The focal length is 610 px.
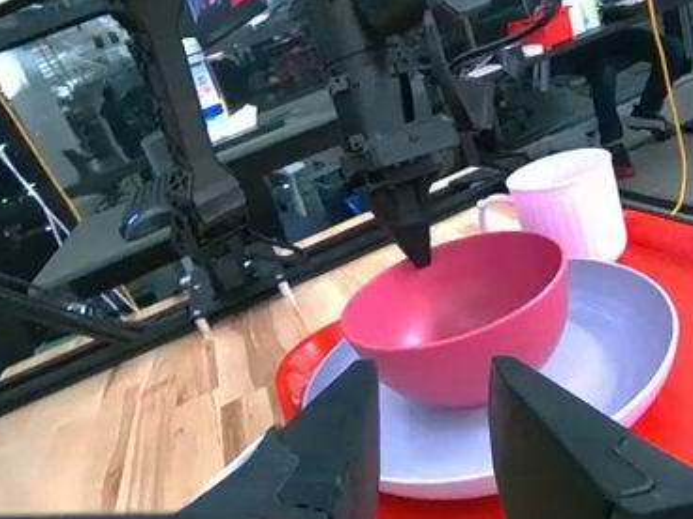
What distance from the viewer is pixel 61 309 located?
0.74 m

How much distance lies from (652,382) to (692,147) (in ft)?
10.95

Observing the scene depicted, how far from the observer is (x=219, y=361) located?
646 millimetres

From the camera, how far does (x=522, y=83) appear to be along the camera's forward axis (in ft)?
7.79

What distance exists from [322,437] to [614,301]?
39.3cm

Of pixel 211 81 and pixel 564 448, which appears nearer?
pixel 564 448

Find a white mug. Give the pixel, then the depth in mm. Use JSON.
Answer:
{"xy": [569, 202], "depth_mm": 483}

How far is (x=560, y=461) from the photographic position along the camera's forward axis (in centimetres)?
7.0

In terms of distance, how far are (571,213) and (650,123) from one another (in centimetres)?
337.0

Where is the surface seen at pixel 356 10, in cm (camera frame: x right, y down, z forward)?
(0.8, -16.7, 41.4)

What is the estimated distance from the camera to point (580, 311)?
1.445ft

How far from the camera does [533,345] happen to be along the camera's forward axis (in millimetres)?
344

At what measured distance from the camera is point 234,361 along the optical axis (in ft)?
2.07

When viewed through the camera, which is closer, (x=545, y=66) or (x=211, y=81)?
(x=211, y=81)

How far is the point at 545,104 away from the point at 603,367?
3.40 meters

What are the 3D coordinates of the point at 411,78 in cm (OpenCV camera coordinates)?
(4.7, -12.9, 43.7)

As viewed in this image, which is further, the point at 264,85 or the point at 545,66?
the point at 264,85

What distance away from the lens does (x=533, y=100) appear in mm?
3483
